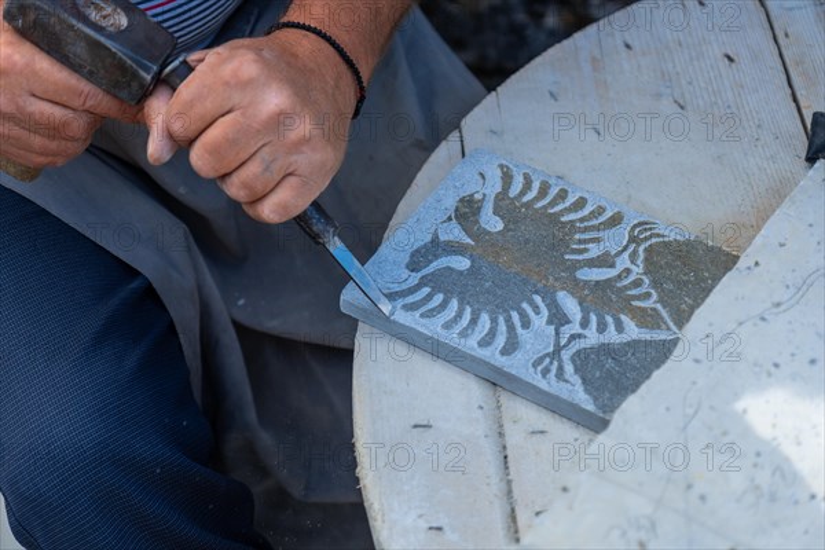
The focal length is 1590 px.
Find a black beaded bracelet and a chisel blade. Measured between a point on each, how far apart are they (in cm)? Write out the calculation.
Black beaded bracelet: pixel (337, 50), depth ~ 80.9 cm
Chisel blade: pixel (359, 275), depth ~ 74.9 cm
Gap in the image plane ~ 11.5 cm
Depth gap = 80.9 - 74.9 = 6.0 cm
Total distance = sqrt(gap in the image plane**2 + depth gap**2) = sqrt(11.5**2 + 6.0**2) = 13.0 cm
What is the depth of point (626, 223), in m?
0.78
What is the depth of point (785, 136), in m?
0.82
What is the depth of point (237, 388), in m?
0.94
